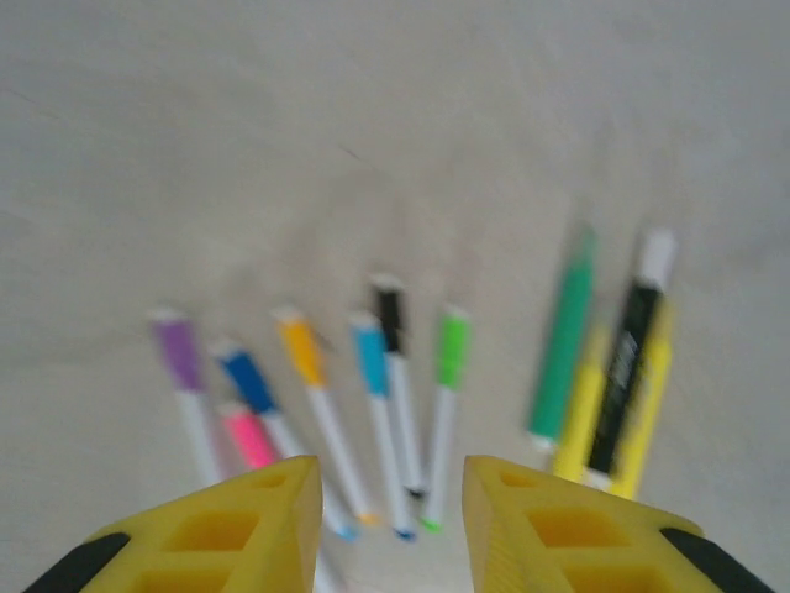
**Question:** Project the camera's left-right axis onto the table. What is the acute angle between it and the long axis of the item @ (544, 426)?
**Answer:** 73 deg.

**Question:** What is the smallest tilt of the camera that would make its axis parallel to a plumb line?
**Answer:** 10 deg.

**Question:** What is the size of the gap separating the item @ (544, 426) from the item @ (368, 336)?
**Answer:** 6.9 cm.

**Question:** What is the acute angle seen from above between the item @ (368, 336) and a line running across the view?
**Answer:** 78 deg.

